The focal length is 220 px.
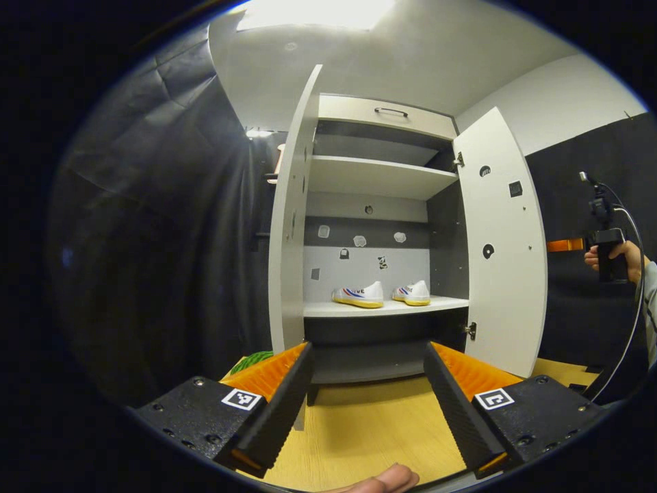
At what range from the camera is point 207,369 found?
62.7cm

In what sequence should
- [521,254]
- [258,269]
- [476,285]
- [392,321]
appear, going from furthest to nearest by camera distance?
[258,269] > [392,321] > [476,285] > [521,254]

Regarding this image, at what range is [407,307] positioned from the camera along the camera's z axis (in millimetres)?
488

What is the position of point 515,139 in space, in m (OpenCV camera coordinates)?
(0.415, -0.295, 0.305)

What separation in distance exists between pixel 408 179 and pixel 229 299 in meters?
0.936

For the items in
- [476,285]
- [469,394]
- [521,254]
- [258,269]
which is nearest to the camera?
[469,394]

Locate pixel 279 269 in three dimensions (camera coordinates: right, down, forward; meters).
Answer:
(-0.053, 0.027, 0.230)

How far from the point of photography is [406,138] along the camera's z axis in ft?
2.075

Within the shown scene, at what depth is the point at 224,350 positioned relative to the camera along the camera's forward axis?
780mm

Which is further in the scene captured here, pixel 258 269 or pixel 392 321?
pixel 258 269

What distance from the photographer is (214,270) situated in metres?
0.841

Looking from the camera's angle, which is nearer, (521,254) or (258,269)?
(521,254)

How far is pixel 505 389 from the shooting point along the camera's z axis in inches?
1.93

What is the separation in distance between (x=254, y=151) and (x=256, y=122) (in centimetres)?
28.0

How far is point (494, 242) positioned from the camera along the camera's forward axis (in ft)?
1.335

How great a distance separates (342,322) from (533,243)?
2.056ft

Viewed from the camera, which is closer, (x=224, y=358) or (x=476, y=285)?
(x=476, y=285)

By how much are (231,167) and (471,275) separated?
1145 mm

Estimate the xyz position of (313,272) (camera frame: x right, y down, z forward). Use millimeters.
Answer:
(-52, 99, 744)

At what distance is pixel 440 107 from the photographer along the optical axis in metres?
1.559

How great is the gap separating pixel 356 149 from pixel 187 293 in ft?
2.800

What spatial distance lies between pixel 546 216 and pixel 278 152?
1639 mm

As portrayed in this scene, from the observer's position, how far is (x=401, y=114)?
59.8cm
